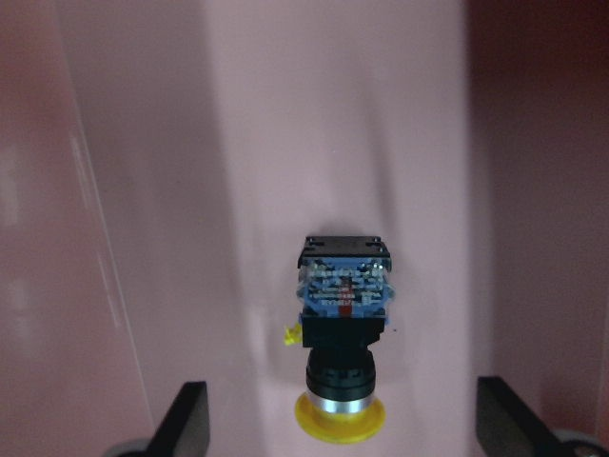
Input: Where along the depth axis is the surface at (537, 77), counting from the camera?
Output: around 16.5 cm
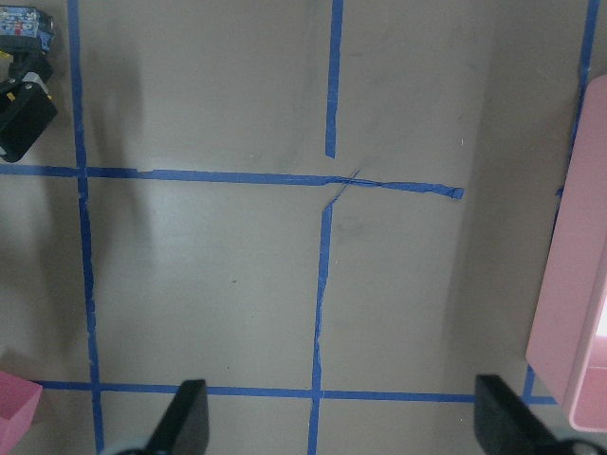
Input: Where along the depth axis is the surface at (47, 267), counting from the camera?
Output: around 45.0 cm
